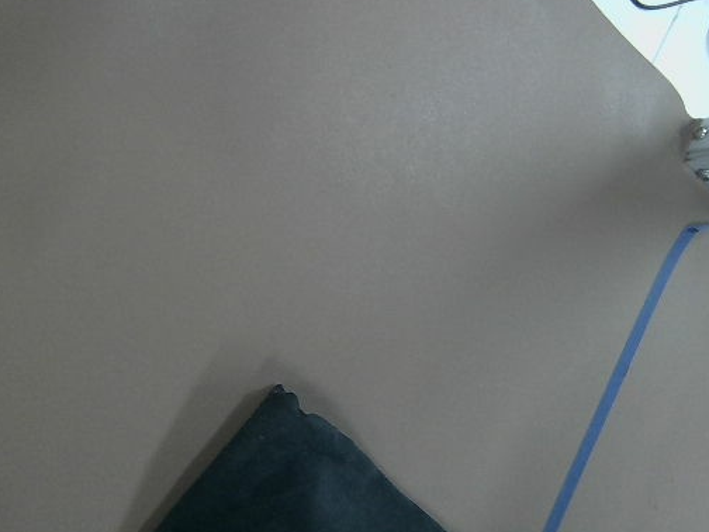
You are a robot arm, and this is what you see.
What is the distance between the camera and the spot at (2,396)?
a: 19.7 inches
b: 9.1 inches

b

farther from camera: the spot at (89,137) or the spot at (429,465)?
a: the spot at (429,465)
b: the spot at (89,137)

a

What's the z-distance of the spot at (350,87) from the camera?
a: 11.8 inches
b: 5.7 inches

a

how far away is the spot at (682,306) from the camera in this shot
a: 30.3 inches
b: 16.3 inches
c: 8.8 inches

b

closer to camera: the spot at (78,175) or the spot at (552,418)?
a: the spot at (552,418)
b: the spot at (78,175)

b

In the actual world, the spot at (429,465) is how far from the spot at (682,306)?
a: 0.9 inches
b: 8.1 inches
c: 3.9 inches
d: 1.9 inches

b

